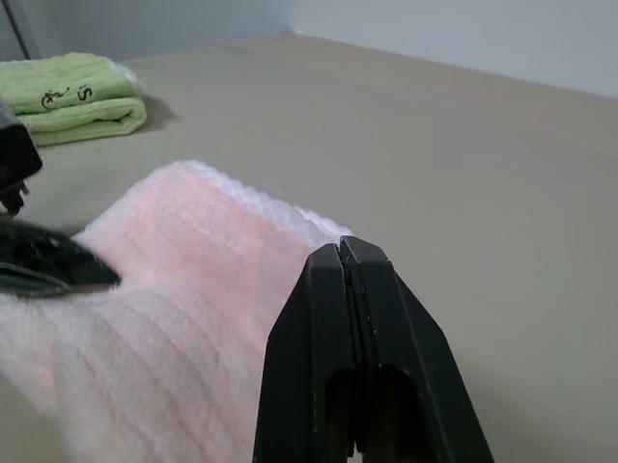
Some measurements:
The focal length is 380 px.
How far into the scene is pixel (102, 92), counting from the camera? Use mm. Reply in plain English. Pixel (102, 92) sits 386 mm from the camera.
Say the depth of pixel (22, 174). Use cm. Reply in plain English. From where the picture was taken, pixel (22, 174) is about 19.5 cm away.
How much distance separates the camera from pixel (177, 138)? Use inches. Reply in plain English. Pixel (177, 138) appears at a camera distance of 15.3 in.
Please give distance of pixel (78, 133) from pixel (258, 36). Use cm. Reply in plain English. The real-world distance between pixel (78, 133) and pixel (258, 36) is approximately 64.0 cm.
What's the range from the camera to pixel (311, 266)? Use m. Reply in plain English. Along the camera's viewing axis, pixel (311, 266) is 0.077 m out.
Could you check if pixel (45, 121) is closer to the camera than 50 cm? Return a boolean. true
